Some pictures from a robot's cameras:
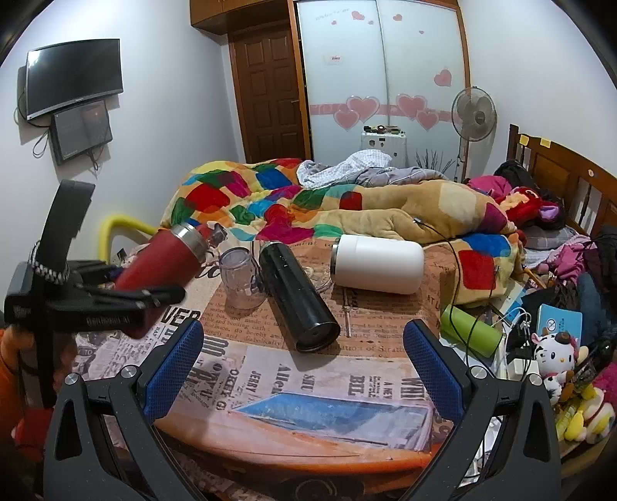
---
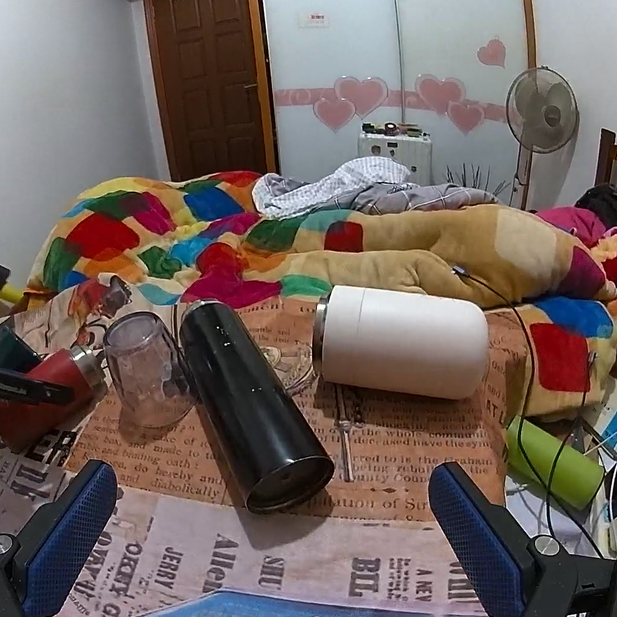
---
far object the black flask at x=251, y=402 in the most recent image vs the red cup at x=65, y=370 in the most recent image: The red cup
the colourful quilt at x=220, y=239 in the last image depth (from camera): 76.7 cm
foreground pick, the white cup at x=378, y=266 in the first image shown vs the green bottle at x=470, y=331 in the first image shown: The white cup
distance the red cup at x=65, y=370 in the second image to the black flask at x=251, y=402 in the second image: 20.6 cm
